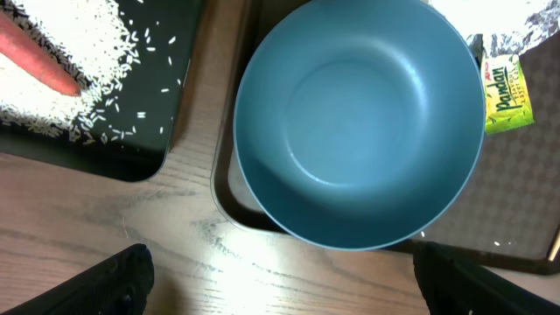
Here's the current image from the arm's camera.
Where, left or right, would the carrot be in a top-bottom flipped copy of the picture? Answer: Left.
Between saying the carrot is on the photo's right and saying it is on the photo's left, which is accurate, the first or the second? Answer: The second.
